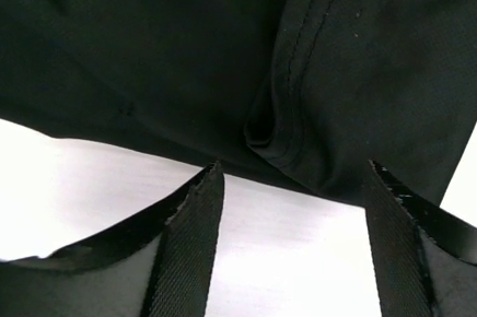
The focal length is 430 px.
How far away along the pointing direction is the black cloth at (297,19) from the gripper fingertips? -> 48mm.
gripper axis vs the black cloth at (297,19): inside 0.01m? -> No.
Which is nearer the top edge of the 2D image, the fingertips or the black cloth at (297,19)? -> The black cloth at (297,19).
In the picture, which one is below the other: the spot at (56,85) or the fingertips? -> The fingertips.
